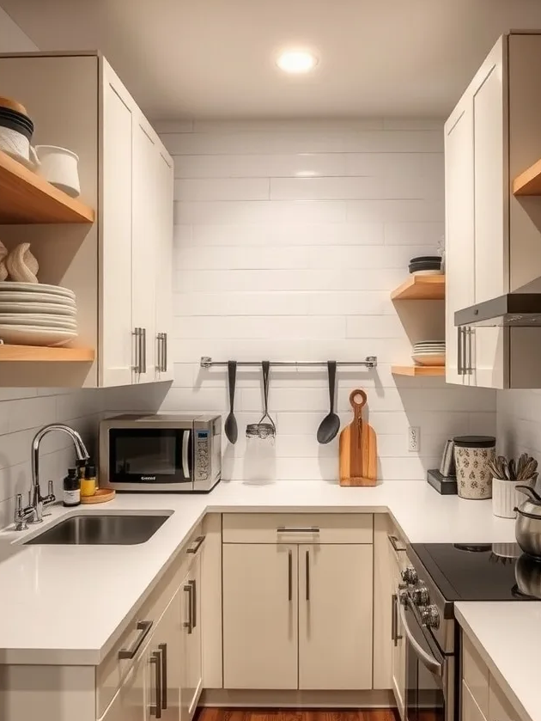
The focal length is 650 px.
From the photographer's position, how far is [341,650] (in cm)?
264

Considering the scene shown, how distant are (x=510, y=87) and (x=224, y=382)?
191cm

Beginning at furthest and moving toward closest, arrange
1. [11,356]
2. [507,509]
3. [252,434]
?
[252,434] > [507,509] > [11,356]

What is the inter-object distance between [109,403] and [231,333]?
71cm

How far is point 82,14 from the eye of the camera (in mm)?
2349

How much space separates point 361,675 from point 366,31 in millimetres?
2506

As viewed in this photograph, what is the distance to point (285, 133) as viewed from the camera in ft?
10.7

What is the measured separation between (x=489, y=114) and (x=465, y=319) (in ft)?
2.39

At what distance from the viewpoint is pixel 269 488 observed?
301 centimetres

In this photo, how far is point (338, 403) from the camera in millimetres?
3219

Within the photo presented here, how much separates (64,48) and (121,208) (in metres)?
0.87

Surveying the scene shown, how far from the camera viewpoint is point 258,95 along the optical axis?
2974 millimetres

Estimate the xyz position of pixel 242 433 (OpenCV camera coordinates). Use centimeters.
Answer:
(-14, 37, 325)

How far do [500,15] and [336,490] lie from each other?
1.99m

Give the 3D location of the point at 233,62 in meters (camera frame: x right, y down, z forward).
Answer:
(-0.15, -1.19, 2.65)

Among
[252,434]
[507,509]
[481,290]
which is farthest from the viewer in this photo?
[252,434]

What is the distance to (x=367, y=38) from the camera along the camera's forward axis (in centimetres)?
245

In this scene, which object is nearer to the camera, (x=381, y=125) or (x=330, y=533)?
(x=330, y=533)

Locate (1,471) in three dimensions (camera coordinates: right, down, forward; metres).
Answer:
(-0.91, 0.38, 2.22)

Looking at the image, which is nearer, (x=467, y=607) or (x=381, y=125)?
(x=467, y=607)

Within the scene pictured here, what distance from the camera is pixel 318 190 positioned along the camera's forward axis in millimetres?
3241

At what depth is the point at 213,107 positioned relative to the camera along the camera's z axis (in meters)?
3.12

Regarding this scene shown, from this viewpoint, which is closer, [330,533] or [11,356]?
[11,356]
